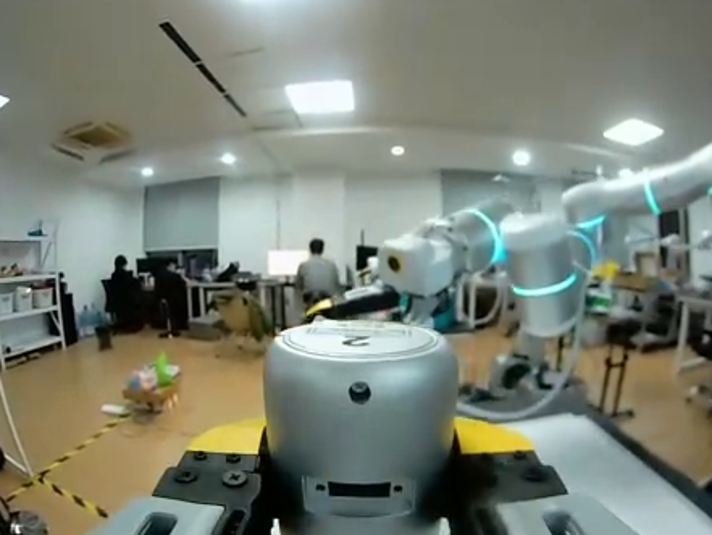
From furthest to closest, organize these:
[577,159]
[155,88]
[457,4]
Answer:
[577,159] → [155,88] → [457,4]

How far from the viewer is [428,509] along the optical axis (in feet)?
0.23

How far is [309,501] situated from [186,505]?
0.03 meters

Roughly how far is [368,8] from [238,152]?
2.96m

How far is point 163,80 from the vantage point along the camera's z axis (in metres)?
2.24

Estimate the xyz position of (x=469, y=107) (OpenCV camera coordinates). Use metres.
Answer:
(1.155, -1.662, 3.131)

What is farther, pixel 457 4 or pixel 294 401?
pixel 457 4

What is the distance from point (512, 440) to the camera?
0.258 ft

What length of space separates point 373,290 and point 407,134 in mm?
3753

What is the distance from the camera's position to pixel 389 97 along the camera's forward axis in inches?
119.70

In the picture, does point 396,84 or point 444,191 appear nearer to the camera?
point 396,84

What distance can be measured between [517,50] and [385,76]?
1152mm

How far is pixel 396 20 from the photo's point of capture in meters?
1.83

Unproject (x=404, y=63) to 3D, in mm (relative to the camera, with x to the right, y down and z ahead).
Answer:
(379, -1653, 2405)

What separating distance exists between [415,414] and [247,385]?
302.9cm

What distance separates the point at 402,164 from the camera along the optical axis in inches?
193.11

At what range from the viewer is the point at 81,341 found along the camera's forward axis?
11.706 feet

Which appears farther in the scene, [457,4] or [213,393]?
[213,393]

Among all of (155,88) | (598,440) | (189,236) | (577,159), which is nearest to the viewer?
(598,440)

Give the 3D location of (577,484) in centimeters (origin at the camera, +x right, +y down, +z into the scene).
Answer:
(31.2, 30.7, 33.7)

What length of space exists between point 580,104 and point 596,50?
3.358 ft

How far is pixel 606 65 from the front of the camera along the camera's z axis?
1839 mm

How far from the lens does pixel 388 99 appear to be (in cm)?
306.4
